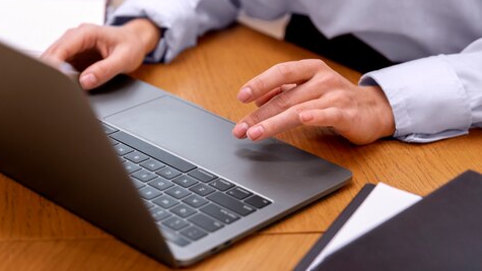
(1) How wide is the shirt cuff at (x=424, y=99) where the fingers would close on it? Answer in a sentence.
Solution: My estimate is 0.11 m.
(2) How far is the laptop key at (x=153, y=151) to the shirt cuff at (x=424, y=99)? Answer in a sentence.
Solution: My estimate is 0.29 m.
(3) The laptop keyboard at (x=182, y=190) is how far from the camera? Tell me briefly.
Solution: Maybe 1.16 m.
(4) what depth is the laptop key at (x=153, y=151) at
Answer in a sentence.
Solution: The depth is 1.24 m.
